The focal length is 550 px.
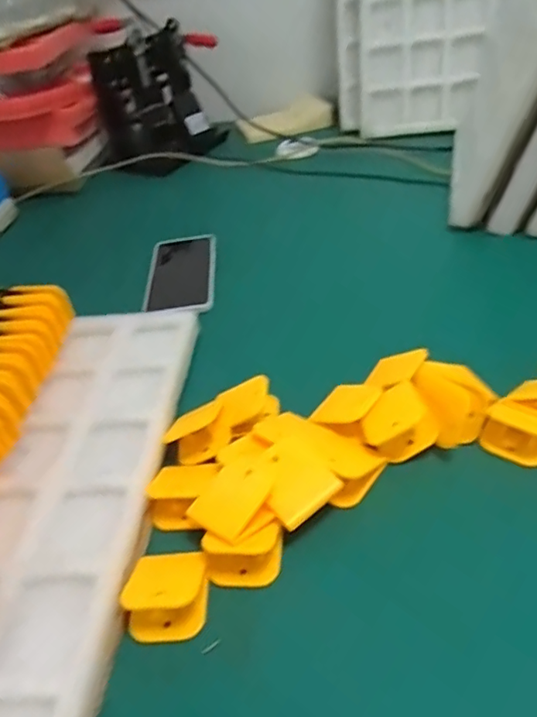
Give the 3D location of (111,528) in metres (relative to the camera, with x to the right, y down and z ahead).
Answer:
(-0.109, 0.117, 0.378)

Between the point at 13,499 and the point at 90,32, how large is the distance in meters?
0.876

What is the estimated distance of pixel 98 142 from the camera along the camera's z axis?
986 millimetres

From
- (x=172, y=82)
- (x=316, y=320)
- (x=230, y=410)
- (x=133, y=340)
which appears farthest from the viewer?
(x=172, y=82)

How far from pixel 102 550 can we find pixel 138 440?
0.313 feet

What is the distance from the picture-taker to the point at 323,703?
0.416 m

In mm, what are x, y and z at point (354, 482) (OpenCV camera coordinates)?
(62, 90, 398)

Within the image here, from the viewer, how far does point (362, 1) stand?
2.952 feet

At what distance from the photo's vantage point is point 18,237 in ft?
2.785

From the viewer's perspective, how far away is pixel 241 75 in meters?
1.034

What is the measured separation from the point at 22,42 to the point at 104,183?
0.758 feet

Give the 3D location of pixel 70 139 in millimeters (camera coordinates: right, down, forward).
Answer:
(-332, -367, 917)

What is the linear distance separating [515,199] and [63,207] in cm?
69.1

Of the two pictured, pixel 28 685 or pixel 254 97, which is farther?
pixel 254 97

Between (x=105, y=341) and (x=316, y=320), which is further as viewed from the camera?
(x=316, y=320)

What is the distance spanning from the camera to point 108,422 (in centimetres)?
45.5

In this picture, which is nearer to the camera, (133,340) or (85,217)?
(133,340)

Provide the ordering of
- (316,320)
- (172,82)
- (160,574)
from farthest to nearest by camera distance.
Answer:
(172,82) → (316,320) → (160,574)

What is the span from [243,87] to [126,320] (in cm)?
68.0

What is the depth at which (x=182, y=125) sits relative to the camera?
3.314 feet

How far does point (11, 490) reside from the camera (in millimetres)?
408

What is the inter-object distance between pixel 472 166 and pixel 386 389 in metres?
0.361

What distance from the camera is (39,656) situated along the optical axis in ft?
1.011
